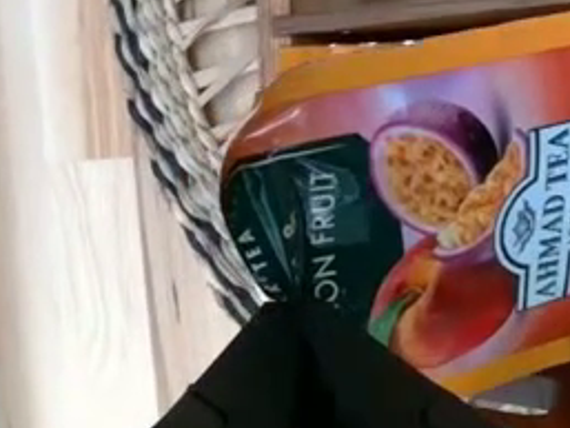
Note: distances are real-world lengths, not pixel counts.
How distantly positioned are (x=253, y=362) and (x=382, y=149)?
38 mm

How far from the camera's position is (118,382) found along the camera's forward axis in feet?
0.873

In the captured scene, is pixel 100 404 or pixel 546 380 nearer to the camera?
pixel 546 380

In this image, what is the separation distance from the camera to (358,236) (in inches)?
4.18

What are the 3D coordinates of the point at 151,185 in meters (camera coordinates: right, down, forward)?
(-0.046, -0.010, 0.246)

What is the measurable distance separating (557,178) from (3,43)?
0.742 feet

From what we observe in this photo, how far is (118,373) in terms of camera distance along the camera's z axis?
26.5cm

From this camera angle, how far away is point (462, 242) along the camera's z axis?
0.114m

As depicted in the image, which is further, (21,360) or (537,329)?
(21,360)

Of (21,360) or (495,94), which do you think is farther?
(21,360)

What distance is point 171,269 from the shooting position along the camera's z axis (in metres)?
0.246

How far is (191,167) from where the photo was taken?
23.1cm

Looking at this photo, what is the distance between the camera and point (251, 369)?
8.0 centimetres

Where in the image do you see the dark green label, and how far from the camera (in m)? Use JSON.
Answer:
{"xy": [282, 284], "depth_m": 0.105}

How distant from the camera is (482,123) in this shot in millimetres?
109

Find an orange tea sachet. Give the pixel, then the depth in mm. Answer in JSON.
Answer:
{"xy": [451, 205], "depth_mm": 111}

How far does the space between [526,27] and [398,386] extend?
0.204ft

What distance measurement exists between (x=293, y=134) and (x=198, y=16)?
0.451ft

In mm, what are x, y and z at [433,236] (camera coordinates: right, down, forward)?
(22, 3, 111)
